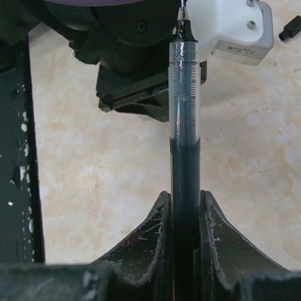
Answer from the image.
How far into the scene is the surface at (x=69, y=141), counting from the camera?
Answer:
41.4 cm, roughly.
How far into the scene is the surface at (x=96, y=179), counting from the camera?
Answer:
38.1 cm, roughly.
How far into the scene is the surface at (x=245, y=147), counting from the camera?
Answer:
34.4 cm, roughly.
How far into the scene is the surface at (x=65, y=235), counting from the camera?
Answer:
36.6 cm, roughly.
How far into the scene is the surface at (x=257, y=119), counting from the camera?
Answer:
35.3 cm, roughly.
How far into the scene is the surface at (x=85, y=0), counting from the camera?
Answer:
14.5 cm, roughly.
